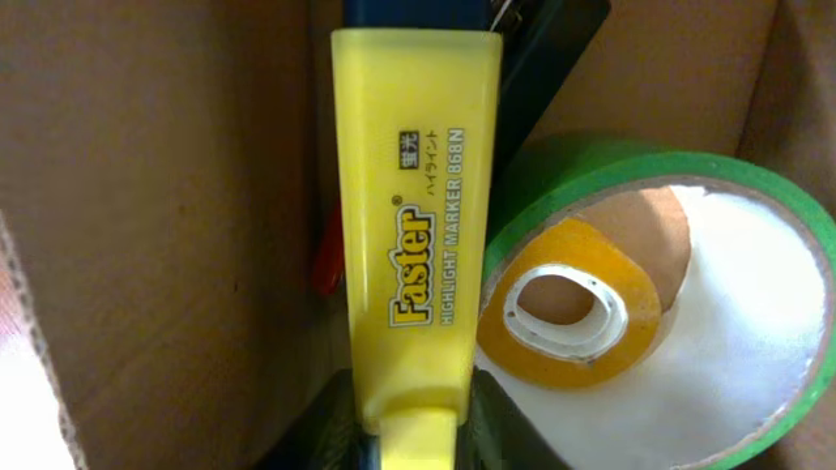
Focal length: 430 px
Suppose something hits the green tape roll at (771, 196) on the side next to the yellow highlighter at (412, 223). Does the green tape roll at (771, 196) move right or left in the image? right
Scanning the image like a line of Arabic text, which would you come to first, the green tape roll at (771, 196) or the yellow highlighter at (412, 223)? the green tape roll
